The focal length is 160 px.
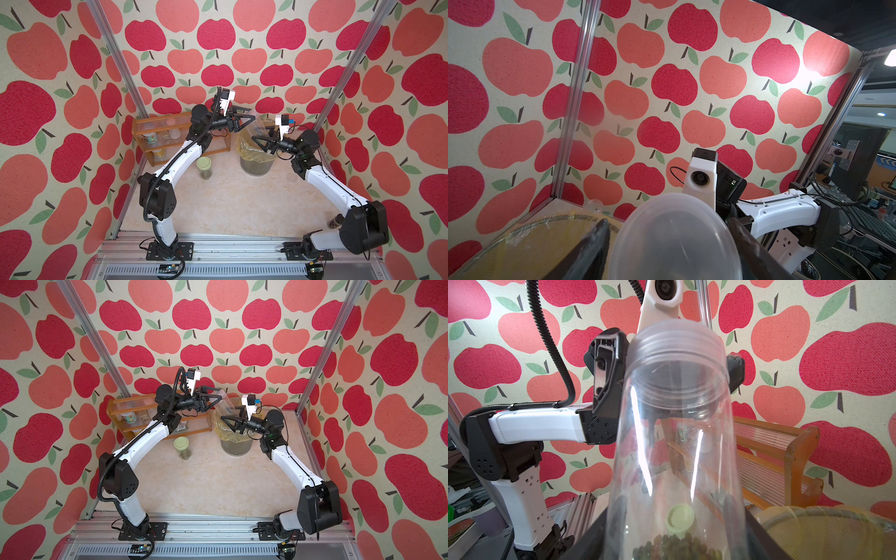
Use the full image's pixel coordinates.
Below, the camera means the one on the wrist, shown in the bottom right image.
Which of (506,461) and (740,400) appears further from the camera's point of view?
(740,400)

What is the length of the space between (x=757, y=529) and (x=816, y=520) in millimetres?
200

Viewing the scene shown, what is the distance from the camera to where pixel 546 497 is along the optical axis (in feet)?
2.375

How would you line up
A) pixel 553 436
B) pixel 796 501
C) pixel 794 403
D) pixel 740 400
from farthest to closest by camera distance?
pixel 740 400 > pixel 794 403 > pixel 796 501 > pixel 553 436

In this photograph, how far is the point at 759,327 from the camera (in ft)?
1.730

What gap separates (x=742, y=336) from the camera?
600mm

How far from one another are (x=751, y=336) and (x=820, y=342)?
8.68 inches

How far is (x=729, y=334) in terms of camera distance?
0.665 meters

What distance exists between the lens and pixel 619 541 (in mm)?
57

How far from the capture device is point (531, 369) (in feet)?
1.977

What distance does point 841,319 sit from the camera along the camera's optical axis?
0.342 metres

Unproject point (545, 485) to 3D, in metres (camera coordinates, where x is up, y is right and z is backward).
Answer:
(-0.298, -0.580, -0.711)

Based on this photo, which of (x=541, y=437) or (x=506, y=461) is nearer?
(x=541, y=437)

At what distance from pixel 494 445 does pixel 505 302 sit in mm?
573

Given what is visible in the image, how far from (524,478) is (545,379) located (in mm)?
440

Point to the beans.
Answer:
(676, 545)

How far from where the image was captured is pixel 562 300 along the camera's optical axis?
58.4 cm

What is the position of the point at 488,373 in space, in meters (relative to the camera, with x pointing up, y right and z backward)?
(0.141, -0.677, -0.572)
